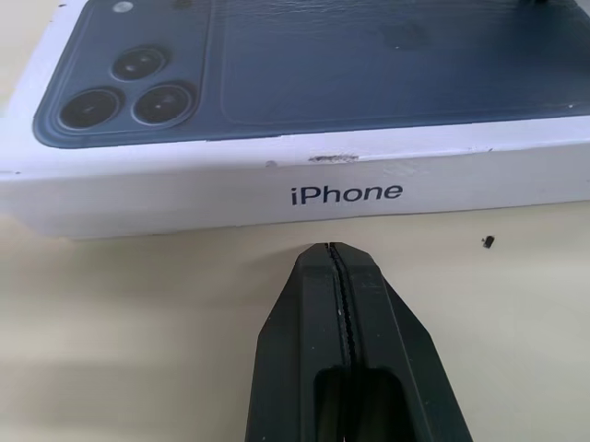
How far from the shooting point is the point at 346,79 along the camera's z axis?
0.322 feet

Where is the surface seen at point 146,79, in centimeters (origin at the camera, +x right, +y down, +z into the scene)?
(-4.0, -3.9, 9.8)

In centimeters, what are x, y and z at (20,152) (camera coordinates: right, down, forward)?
(-6.5, -1.7, 8.5)

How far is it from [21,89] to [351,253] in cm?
9.8

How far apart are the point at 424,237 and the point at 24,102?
0.377 ft

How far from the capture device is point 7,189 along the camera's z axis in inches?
3.33

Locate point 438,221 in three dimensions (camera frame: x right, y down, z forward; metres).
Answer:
(0.042, 0.000, 0.107)

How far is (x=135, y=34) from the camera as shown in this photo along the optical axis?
10.9 centimetres

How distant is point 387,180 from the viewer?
91 millimetres

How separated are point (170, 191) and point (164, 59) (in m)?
0.04

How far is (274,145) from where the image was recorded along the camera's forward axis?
8.5 centimetres

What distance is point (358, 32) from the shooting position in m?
0.11

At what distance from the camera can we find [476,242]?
0.10 meters

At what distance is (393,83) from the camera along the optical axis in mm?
97

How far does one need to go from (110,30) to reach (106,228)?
0.203 ft

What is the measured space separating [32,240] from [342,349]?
0.10 metres

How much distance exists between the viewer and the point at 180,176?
85mm

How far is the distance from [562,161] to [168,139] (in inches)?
3.81
